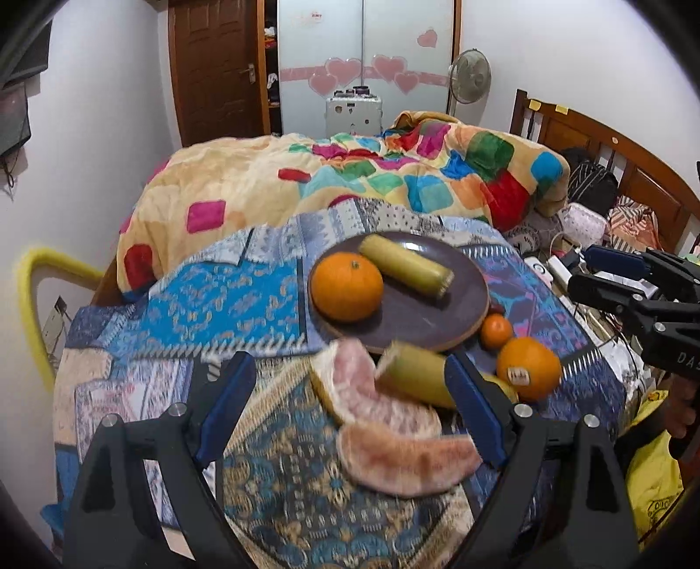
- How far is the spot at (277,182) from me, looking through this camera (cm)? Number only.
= 56.0
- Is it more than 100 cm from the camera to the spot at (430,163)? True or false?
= false
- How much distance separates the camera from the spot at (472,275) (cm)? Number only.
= 29.0
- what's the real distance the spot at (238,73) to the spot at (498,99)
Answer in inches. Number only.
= 85.2
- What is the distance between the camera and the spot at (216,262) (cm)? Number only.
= 40.5
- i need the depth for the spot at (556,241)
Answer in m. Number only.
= 0.688
